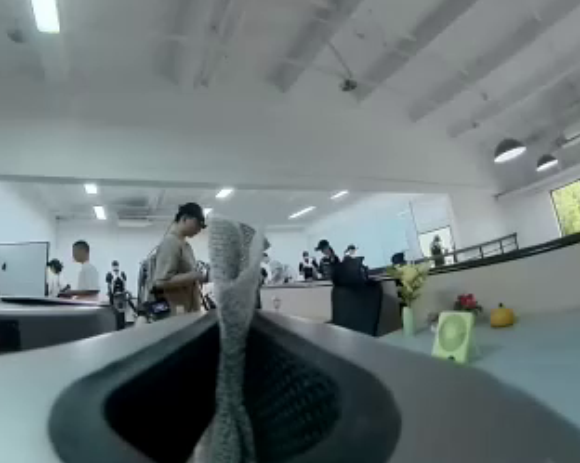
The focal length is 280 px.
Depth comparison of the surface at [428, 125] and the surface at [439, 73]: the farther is the surface at [428, 125].
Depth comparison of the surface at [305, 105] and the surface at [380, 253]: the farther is the surface at [380, 253].
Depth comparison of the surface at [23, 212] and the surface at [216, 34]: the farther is the surface at [23, 212].
